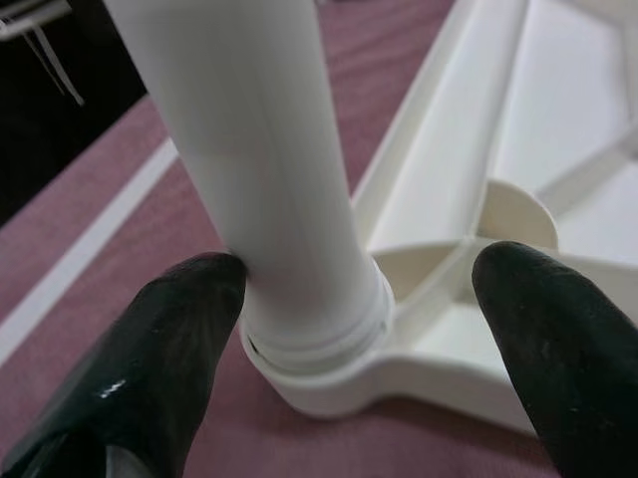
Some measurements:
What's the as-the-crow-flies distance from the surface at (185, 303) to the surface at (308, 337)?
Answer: 1.9 inches
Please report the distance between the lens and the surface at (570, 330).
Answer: 2.6 inches
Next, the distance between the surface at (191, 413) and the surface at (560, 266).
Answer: 2.8 inches
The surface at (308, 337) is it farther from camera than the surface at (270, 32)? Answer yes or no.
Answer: yes
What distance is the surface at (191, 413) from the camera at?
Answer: 2.6 inches
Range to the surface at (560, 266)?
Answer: 3.1 inches
